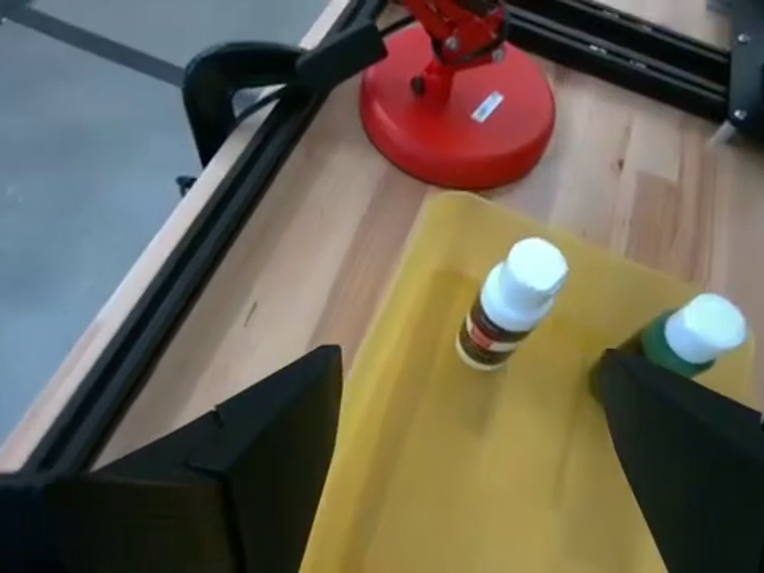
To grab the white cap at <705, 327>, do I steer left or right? Right, judging by the image.
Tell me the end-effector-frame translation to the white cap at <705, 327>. It's 11.0 cm to the right, 3.6 cm down and 11.0 cm forward.
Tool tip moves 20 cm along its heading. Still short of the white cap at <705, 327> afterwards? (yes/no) no
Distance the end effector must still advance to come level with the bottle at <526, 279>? Approximately 11.3 cm.
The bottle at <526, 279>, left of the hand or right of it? Hmm, right.
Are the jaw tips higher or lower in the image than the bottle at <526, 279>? In the image, the jaw tips appear lower than the bottle at <526, 279>.
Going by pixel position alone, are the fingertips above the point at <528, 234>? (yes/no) No.
